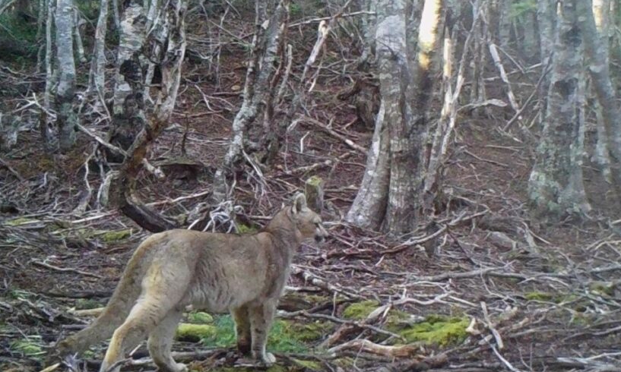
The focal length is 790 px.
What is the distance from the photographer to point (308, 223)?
793cm

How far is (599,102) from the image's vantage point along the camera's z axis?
22.7 ft

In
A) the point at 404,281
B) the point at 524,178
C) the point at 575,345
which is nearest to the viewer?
the point at 575,345

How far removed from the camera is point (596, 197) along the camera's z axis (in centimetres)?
1564

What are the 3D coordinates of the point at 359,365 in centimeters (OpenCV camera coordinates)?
(42, 152, 664)

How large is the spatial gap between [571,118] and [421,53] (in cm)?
468

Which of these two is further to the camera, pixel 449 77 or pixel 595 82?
pixel 449 77

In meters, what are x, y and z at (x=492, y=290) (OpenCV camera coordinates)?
(2.19, 1.26, 9.42)

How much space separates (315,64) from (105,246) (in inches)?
461

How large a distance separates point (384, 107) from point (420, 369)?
5.30 meters

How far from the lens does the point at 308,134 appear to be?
17134 millimetres

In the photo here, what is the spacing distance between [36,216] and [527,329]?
7.33 meters

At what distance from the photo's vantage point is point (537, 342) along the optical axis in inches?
290

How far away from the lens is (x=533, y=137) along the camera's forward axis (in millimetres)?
19019

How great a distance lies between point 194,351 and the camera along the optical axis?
6.95m

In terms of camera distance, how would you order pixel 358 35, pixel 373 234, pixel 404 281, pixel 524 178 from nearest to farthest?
pixel 404 281 → pixel 373 234 → pixel 524 178 → pixel 358 35

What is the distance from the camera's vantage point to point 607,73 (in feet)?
22.4

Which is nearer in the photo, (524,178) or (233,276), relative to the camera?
(233,276)

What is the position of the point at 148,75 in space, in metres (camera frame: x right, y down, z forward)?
(-2.52, -1.72, 12.33)

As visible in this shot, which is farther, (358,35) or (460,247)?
(358,35)

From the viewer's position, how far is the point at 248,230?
1095 centimetres

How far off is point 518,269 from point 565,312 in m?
2.55

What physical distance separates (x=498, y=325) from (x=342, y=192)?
6718 millimetres
